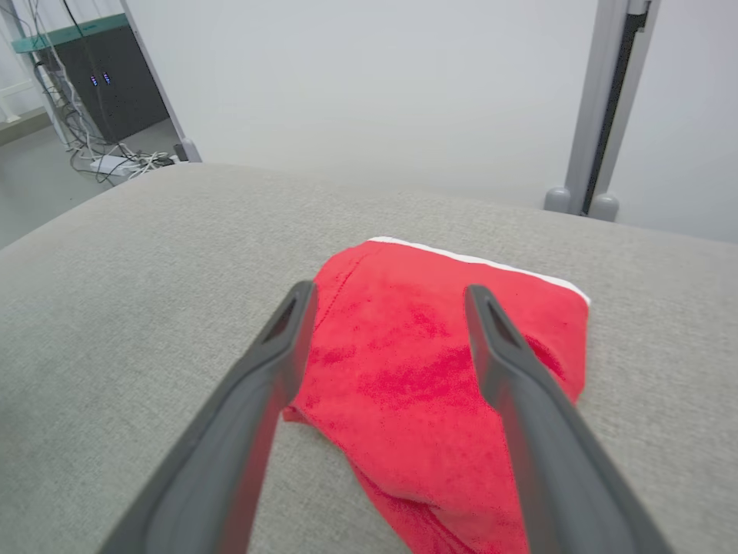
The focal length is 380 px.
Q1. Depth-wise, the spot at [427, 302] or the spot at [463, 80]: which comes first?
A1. the spot at [427, 302]

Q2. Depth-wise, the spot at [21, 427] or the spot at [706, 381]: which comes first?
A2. the spot at [706, 381]

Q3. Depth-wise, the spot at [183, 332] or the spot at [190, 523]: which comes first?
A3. the spot at [190, 523]

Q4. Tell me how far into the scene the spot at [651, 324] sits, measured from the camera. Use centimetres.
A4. 22.4cm

